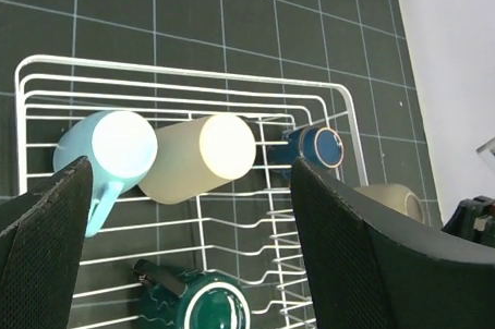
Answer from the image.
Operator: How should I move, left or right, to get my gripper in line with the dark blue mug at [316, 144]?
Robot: From what I can see, right.
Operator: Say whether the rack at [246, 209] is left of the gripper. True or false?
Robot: false
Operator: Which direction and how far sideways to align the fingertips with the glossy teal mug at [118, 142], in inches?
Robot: Roughly 2.5 inches left for the glossy teal mug at [118, 142].
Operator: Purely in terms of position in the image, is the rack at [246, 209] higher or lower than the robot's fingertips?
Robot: The rack at [246, 209] is lower in the image.
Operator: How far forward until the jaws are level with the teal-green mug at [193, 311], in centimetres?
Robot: It's 2.8 centimetres.
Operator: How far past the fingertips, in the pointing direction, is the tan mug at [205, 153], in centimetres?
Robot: 13.2 centimetres forward.
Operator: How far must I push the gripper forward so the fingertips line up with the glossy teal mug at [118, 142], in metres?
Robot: 0.133 metres from the fingertips.
